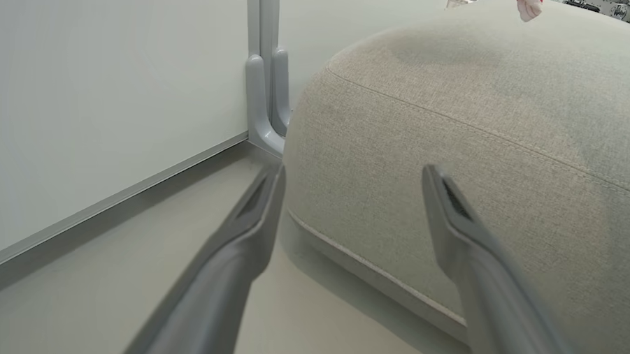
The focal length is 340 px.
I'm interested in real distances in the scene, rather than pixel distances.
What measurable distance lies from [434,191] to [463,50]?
1.223ft

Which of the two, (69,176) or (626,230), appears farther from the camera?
(69,176)

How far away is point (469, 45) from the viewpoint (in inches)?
16.03

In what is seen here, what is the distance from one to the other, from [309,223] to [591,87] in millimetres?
376

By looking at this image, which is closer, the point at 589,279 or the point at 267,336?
the point at 589,279

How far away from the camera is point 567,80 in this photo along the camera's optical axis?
345 millimetres

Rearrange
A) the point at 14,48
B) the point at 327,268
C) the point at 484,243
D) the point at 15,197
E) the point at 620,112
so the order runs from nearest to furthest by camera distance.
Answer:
the point at 484,243 → the point at 620,112 → the point at 14,48 → the point at 15,197 → the point at 327,268

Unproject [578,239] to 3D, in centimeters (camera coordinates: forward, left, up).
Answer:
(27.3, -22.6, -5.4)

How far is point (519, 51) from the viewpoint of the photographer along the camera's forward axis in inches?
15.97

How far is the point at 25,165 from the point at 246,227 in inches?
19.09

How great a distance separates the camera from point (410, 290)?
0.412m

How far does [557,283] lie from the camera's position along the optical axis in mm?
293

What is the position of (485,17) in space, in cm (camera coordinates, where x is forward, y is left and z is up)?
(53.8, -29.1, 27.2)

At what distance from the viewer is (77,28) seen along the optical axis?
0.402m

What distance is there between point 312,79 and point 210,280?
372mm

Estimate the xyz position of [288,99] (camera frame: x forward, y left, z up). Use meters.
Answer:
(0.750, 0.057, 0.173)

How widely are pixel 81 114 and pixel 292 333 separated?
1.319 feet

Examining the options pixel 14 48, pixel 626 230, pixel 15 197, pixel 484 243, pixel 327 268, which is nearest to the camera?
pixel 484 243

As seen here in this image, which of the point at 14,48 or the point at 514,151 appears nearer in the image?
the point at 514,151

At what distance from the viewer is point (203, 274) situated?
0.233ft

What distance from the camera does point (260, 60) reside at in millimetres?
636

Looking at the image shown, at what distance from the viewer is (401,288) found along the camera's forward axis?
420 millimetres

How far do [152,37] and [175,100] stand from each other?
0.349ft
